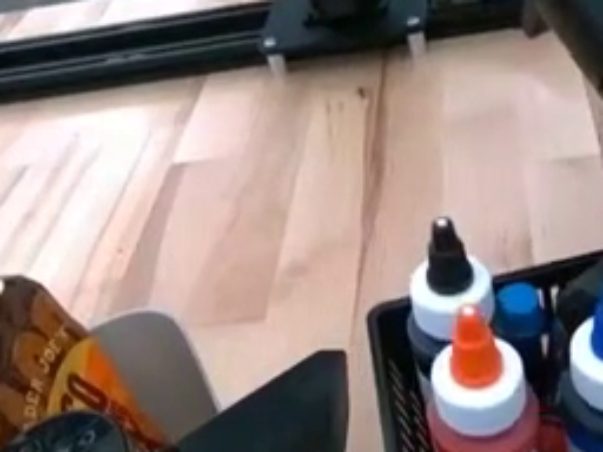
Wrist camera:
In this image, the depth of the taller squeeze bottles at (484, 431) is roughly 211 mm.
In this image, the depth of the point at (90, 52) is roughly 685 mm.
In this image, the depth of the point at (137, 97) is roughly 623 mm.
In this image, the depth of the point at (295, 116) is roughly 541 mm.
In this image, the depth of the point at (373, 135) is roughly 498 mm.
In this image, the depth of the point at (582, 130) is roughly 444 mm.
